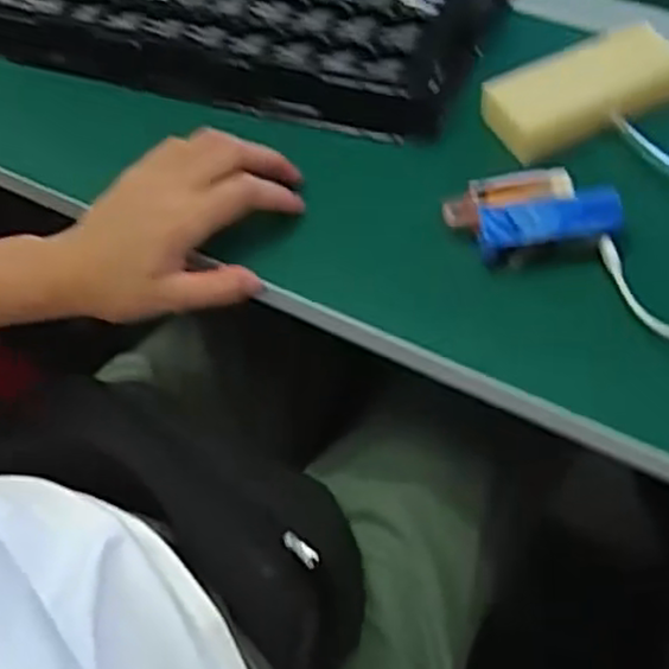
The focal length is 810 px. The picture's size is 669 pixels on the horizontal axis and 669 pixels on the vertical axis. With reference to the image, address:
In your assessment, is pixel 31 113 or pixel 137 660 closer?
pixel 137 660

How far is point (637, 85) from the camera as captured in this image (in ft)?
1.647

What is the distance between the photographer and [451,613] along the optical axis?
0.486m

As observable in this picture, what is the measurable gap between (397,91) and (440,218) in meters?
0.090

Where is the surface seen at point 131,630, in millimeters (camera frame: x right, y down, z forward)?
(-87, 128, 341)

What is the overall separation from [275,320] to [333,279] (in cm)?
15.2

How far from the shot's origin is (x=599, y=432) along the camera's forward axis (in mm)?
398

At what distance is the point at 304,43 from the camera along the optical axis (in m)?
0.566

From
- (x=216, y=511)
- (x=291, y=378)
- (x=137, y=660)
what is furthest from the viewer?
(x=291, y=378)

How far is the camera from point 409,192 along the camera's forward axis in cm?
50.5

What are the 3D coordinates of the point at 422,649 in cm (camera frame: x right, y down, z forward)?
(5.5, 19.4, 47.4)

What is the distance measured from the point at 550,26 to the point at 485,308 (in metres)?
0.246

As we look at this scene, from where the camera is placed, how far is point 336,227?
51.0cm

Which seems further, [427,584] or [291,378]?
[291,378]

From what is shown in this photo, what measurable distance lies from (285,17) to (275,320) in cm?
21.3

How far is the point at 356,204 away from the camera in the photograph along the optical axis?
51.2 centimetres

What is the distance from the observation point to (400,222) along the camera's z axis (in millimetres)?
498

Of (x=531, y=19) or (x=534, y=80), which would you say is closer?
(x=534, y=80)

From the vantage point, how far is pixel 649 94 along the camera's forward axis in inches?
19.76

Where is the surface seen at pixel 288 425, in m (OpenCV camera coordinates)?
(-0.034, 0.070, 0.612)

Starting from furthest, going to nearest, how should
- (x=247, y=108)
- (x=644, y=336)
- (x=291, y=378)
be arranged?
(x=291, y=378) → (x=247, y=108) → (x=644, y=336)

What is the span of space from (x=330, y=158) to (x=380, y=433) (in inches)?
7.68

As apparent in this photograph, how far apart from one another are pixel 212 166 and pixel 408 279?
0.130m
